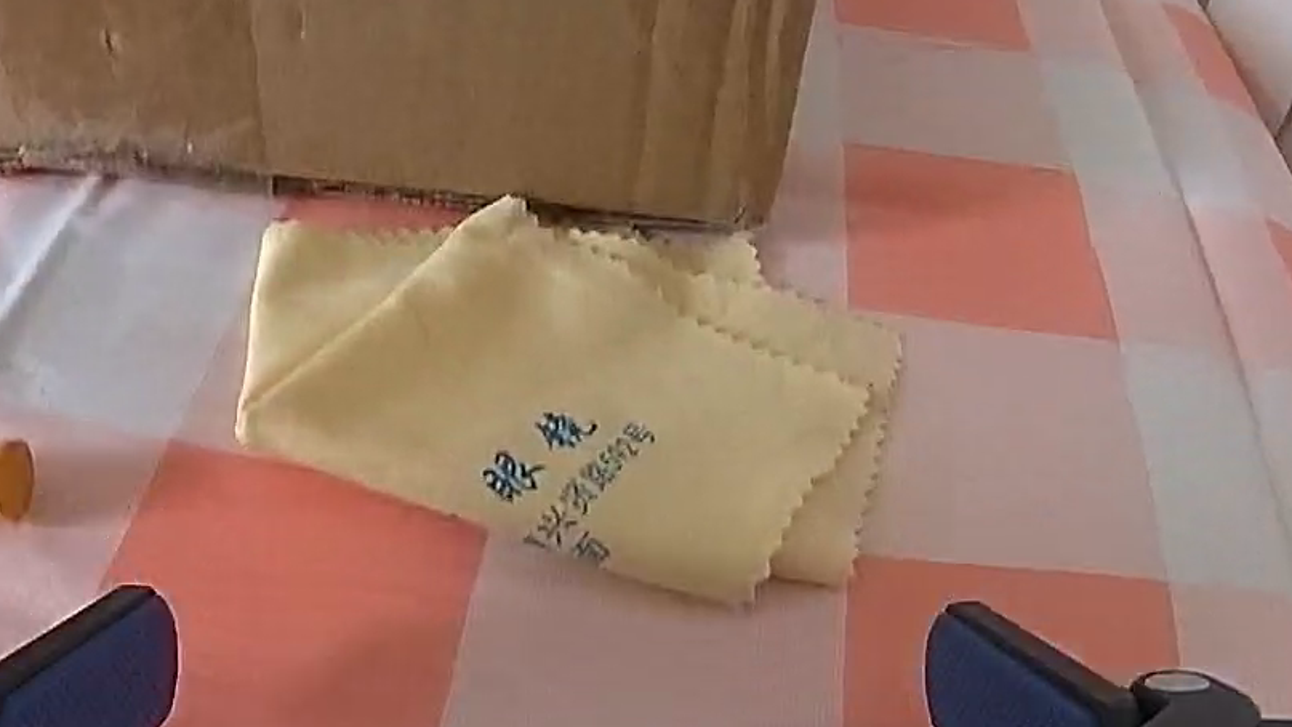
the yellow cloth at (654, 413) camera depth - 19 cm
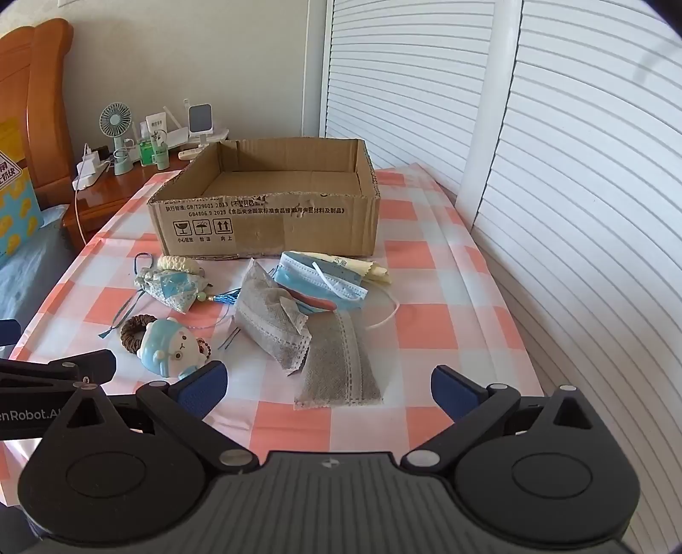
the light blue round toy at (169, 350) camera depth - 21 cm
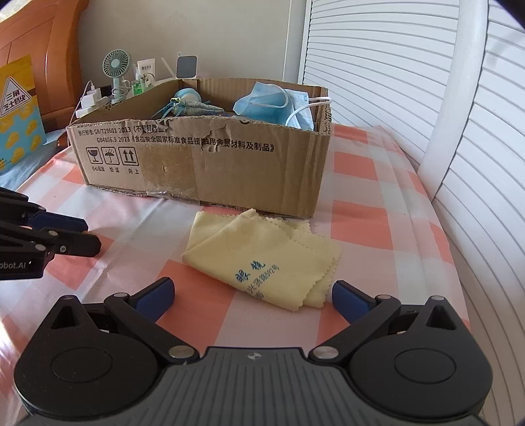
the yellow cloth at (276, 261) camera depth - 17 cm
